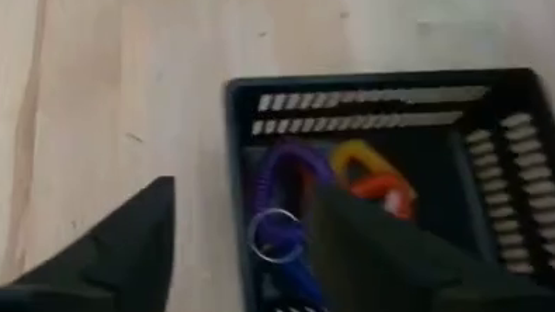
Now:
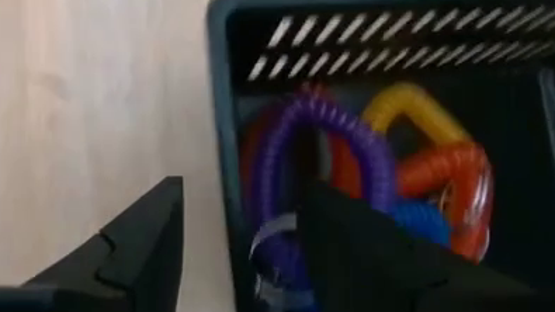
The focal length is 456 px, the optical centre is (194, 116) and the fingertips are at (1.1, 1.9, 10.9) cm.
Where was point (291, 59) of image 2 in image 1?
[278, 121]
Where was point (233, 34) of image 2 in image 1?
[238, 104]
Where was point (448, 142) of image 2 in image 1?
[381, 173]
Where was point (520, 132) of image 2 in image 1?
[439, 173]
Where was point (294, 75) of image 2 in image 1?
[282, 132]
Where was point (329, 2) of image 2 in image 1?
[300, 83]
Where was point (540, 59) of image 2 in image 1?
[449, 126]
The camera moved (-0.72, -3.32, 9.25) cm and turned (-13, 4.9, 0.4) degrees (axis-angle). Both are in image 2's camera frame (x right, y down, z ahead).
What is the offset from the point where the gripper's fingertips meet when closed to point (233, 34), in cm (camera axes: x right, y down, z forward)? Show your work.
Same point in image 1: (238, 104)
Lens distortion: small
Without the rotation = (238, 104) rotated by (13, -4.9, -0.4) degrees = (199, -2)
Shift in y = -2 - 34 = -36 px
Pixels from centre = -2 - 116 = -118 px
Depth = (focal length × move down - pixels from centre × move ahead) / shift = (456 × (-3.32) - (-118) × 9.25) / (-36) = (-1513.92 - (-1091.5)) / (-36) = -422.42 / (-36) = 11.7 cm
Right of the camera = (x - centre x) × depth / focal length = (233 - 194) × 11.7 / 456 = 1.0 cm
Down from the camera = (y - centre y) × depth / focal length = (34 - 116) × 11.7 / 456 = -2.1 cm
From the fingertips = (right, down, depth) - fingertips = (1.0, -2.1, 11.7) - (1.1, 1.9, 10.9) = (-0.1, -4.0, 0.8) cm
Would closing now pinch that exact spot? no
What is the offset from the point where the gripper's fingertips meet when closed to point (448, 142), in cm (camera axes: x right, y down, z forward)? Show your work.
Same point in image 1: (381, 173)
Lens distortion: small
Without the rotation = (381, 173) rotated by (13, -4.9, -0.4) degrees = (336, 68)
Shift in x = 336 - 448 = -112 px
Pixels from centre = 336 - 194 = 142 px
Depth = (focal length × move right - pixels from centre × move ahead) / shift = (456 × (-0.72) - 142 × 9.25) / (-112) = (-328.32 - 1313.5) / (-112) = -1641.82 / (-112) = 14.7 cm
Right of the camera = (x - centre x) × depth / focal length = (448 - 194) × 14.7 / 456 = 8.2 cm
Down from the camera = (y - centre y) × depth / focal length = (142 - 116) × 14.7 / 456 = 0.8 cm
From the fingertips = (right, down, depth) - fingertips = (8.2, 0.8, 14.7) - (1.1, 1.9, 10.9) = (7.1, -1.1, 3.8) cm
Would closing now pinch that exact spot? no
